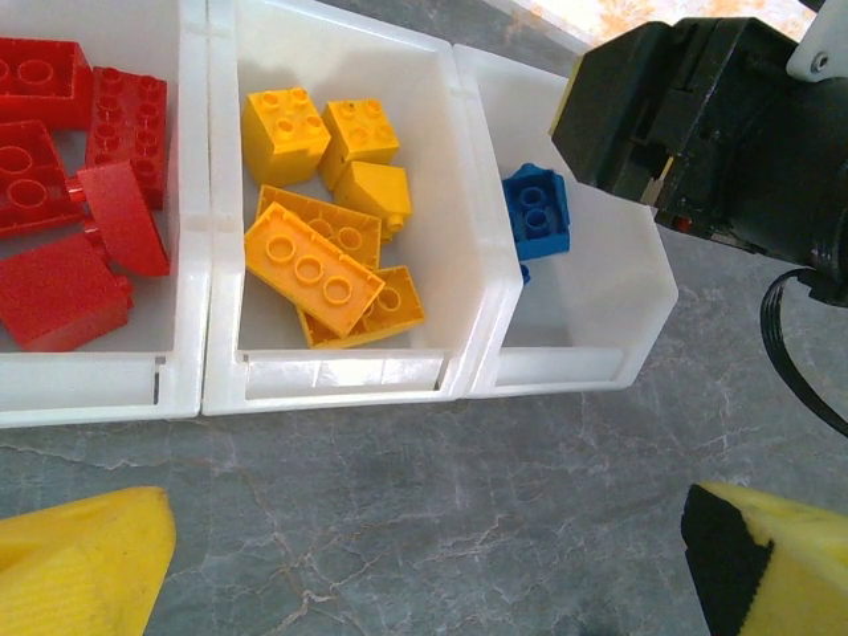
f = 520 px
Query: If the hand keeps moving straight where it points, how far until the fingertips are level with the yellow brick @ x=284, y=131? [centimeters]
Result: 19.2 centimeters
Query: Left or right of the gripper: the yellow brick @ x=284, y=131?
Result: left
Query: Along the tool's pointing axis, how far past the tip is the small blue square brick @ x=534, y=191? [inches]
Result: 9.7 inches
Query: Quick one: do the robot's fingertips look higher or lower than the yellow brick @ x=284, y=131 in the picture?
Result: lower
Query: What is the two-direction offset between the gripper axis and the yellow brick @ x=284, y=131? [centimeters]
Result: left by 6.8 centimeters and up by 4.5 centimeters
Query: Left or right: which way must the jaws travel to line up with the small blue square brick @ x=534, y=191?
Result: right
